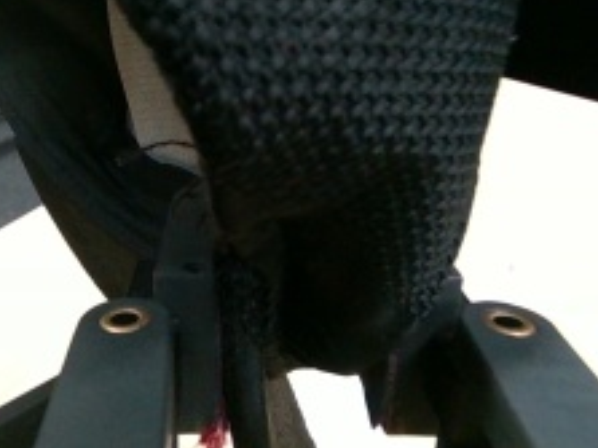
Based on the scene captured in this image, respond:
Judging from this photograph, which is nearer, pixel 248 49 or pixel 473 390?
pixel 248 49

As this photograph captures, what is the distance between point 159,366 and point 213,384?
13mm

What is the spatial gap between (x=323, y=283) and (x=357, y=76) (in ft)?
0.094

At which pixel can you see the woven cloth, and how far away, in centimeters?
[328,49], 5.3 centimeters

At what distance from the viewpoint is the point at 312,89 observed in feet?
0.177

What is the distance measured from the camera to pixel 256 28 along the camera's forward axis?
50 millimetres

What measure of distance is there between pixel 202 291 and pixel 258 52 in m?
0.034

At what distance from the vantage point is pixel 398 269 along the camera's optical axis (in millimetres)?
71

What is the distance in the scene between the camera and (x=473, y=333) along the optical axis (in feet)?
0.242

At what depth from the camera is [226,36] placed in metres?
0.049

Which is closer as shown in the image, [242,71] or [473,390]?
[242,71]

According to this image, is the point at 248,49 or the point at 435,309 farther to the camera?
the point at 435,309

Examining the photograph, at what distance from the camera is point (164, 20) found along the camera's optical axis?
0.047m

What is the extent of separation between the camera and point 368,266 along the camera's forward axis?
71mm

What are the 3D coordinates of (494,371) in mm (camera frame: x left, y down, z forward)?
(-21, 16, 67)

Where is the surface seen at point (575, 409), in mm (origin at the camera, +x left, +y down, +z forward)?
(-27, 18, 62)

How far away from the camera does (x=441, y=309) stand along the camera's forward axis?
0.257ft

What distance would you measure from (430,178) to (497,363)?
0.022 m
